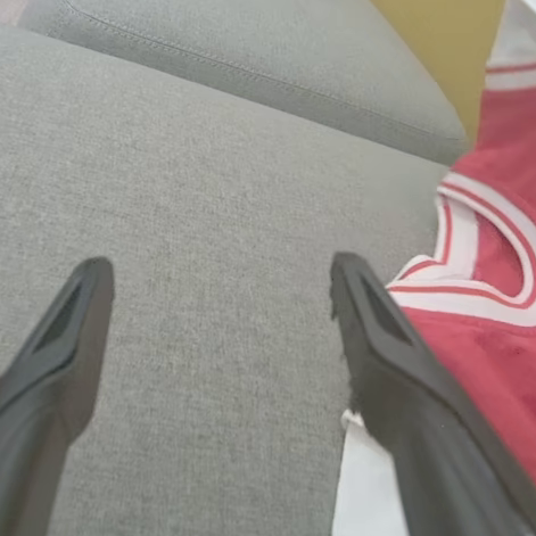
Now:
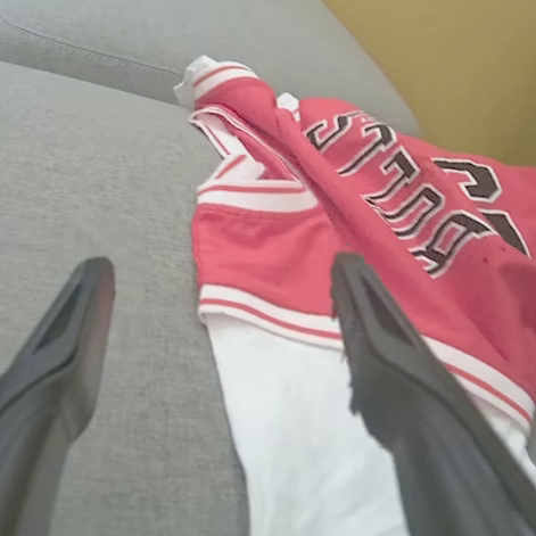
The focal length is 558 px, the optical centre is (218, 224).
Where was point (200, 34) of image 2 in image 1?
[257, 30]
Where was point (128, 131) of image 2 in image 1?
[196, 116]
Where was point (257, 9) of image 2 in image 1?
[313, 8]
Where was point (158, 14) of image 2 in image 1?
[218, 8]
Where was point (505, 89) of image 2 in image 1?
out of view
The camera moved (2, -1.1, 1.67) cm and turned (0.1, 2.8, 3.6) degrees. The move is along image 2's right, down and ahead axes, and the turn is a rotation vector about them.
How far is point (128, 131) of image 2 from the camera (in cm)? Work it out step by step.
In image 1: (196, 116)
Lens distortion: small
Without the rotation = (196, 116) rotated by (-0.1, -2.8, -3.6) degrees = (162, 119)
Disparity in x = 162 - 128 = 34 px
Pixels from centre = 162 - 218 = -56 px
Depth = (focal length * move right - pixels from centre * move ahead) / disparity = (558 * 2 - (-56) * 1.67) / 34 = (1116 - (-93.52)) / 34 = 1209.52 / 34 = 35.6 cm
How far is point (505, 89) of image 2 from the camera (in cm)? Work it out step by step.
In image 1: out of view, so can't triangulate
Depth ≈ 65.4 cm
